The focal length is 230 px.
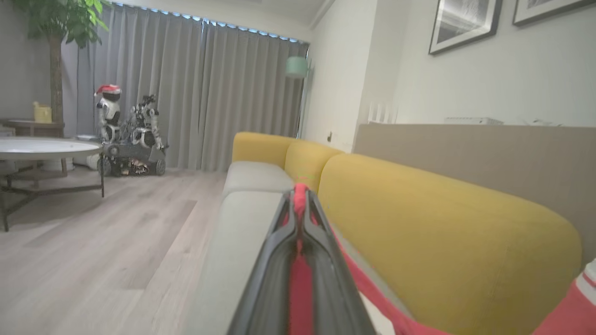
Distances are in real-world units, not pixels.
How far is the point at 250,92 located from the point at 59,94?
7.048 feet

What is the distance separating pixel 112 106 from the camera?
2.73 m

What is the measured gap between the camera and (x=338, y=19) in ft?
7.60

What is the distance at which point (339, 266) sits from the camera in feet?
0.21

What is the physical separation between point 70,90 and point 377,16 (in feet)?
11.88

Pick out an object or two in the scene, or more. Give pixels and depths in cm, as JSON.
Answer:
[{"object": "floor", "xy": [93, 251], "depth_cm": 117.1}, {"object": "backrest", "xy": [442, 223], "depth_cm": 58.8}, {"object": "curtains", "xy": [186, 93], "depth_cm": 315.4}]

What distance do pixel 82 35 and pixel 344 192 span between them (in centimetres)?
298.0

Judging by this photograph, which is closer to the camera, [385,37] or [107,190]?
[385,37]

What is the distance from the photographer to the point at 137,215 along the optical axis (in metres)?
1.64

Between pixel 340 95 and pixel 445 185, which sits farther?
pixel 340 95

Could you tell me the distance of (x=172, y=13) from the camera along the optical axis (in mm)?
2926

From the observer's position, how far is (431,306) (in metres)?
0.57

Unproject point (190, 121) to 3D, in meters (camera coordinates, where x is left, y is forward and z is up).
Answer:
(1.546, 3.238, 0.804)

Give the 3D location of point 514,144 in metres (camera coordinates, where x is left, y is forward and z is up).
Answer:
(-0.695, 0.703, 0.105)

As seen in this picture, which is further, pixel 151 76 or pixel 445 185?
pixel 151 76

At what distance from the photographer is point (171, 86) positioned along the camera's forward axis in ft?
10.18

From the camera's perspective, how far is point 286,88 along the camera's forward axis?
136.66 inches

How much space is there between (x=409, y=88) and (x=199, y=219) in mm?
1832
